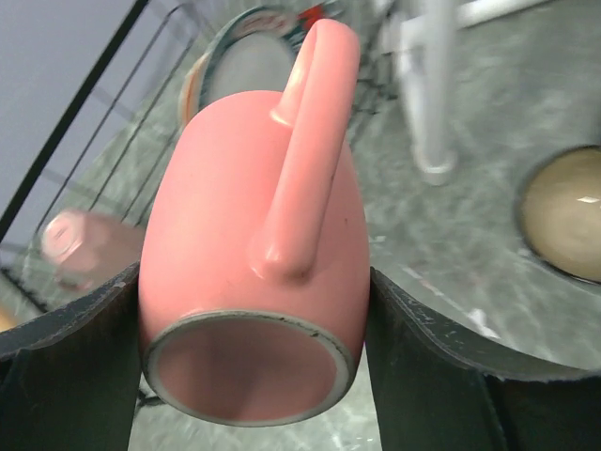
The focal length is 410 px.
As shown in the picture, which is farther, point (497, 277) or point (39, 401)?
point (497, 277)

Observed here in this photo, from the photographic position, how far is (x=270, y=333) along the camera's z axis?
0.104 m

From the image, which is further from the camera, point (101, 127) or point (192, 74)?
point (101, 127)

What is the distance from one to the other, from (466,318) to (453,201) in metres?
0.125

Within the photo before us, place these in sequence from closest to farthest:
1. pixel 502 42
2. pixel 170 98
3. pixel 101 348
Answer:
pixel 101 348
pixel 502 42
pixel 170 98

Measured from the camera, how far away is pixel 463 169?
0.458 meters

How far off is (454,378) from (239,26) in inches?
15.34

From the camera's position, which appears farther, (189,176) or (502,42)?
(502,42)

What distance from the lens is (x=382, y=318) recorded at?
0.377ft

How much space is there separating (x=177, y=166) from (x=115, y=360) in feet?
0.190

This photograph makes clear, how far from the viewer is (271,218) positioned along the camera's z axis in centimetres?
9.8

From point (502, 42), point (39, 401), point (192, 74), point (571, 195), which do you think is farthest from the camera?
point (502, 42)

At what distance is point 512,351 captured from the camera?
0.253 ft

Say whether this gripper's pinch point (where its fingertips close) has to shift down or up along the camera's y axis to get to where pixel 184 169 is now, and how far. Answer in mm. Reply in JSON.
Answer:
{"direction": "up", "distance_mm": 35}

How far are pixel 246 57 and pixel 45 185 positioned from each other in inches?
16.42

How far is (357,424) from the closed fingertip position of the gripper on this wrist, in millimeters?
329

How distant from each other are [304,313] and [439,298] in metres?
0.363

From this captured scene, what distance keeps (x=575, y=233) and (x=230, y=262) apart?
0.406 m

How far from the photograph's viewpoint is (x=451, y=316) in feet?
1.368

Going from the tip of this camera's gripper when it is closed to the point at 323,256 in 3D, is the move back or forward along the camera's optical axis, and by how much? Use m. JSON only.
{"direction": "back", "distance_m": 0.044}

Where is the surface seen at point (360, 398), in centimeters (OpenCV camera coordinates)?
(6.1, 17.8, 41.9)

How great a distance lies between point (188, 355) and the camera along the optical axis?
4.26 inches

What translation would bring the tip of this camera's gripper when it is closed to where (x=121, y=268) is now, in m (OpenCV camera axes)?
(-0.200, 0.033, 0.323)

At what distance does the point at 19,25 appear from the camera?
47.5 centimetres

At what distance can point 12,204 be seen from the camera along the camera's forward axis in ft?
1.469

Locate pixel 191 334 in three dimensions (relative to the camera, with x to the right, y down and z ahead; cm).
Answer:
(-2.8, 2.7, 10.1)

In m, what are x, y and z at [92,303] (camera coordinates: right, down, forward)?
(-0.052, 0.020, 0.099)
